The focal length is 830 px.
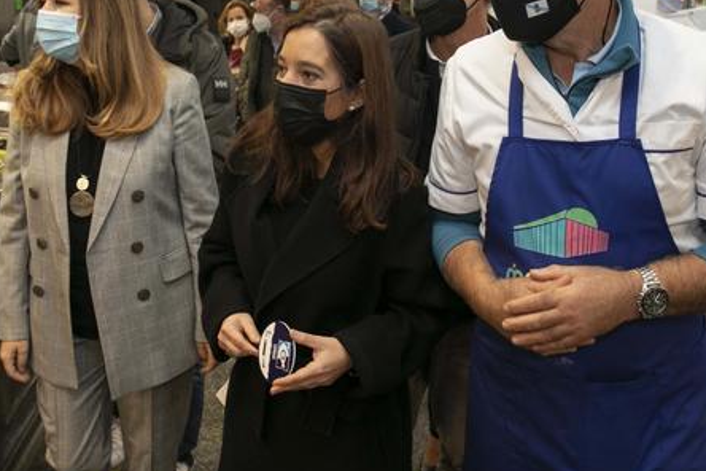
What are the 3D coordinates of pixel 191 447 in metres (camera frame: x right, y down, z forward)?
(-0.59, 0.77, 3.06)

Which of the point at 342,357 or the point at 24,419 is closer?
the point at 342,357

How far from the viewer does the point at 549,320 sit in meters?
1.43

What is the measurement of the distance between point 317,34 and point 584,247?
69 centimetres

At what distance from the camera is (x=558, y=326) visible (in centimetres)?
143

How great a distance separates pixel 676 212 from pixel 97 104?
144cm

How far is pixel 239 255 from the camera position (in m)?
1.79

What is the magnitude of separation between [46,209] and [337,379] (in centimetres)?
95

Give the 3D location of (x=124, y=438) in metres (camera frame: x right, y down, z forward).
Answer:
(-0.64, 0.56, 2.35)

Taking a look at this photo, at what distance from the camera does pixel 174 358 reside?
2258mm

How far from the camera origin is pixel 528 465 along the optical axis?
1.67 meters

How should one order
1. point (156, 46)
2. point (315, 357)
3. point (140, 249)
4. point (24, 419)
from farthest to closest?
1. point (24, 419)
2. point (156, 46)
3. point (140, 249)
4. point (315, 357)

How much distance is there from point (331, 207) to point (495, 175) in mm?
331

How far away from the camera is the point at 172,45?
9.21ft

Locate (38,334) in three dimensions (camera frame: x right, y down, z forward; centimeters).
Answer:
(-84, 27, 223)

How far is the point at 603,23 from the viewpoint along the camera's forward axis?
1538 millimetres

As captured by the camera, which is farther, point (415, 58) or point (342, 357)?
point (415, 58)

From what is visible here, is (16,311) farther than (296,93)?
Yes

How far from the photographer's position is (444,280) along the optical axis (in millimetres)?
1742

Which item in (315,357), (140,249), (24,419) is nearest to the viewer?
(315,357)

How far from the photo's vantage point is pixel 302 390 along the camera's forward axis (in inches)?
66.7

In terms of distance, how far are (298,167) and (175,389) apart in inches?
35.5

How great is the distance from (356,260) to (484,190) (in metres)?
0.29
